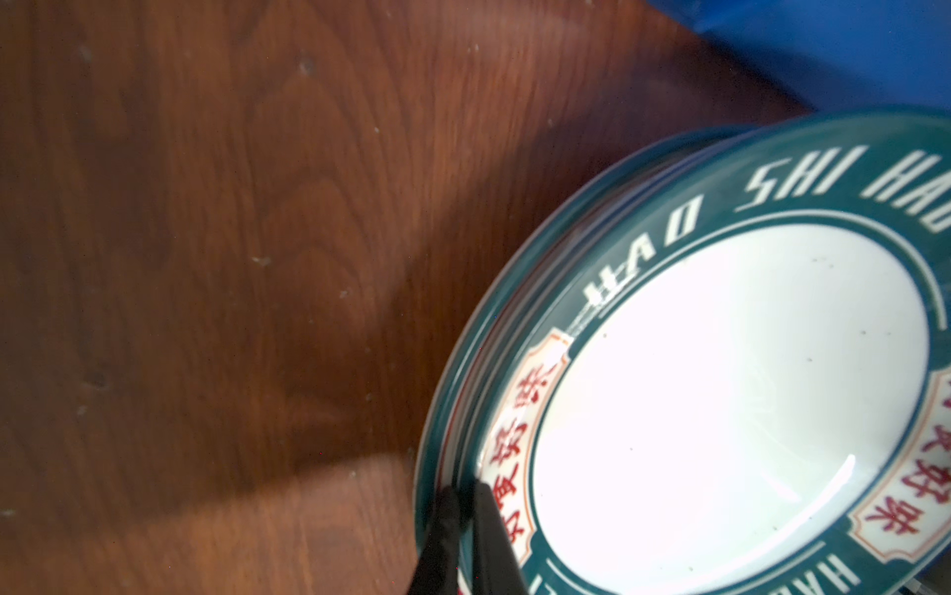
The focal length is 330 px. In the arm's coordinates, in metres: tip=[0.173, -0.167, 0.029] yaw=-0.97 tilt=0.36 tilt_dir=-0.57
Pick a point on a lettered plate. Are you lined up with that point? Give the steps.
Lettered plate: pixel (691, 401)
Where the gripper would land: (444, 450)
Offset right in the image ≈ 0.083 m
Offset up in the image ≈ 0.013 m
Image right, in the arm's axes = (cos(yaw), sin(yaw)) = (cos(-0.97), sin(-0.97)) = (0.565, -0.825)
Image up, in the arm's axes = (-sin(yaw), cos(yaw)) = (0.825, 0.565)
Move = offset right × image right + offset up × image up = 0.083 × (0.565, -0.825) + 0.013 × (0.825, 0.565) = (0.058, -0.061) m
New position = tip + move = (0.173, -0.167) + (0.058, -0.061) = (0.231, -0.228) m
Length of the move = √(0.058² + (-0.061)²) = 0.084 m
Lined up (within 0.02 m)? 0.084 ≥ 0.02, so no
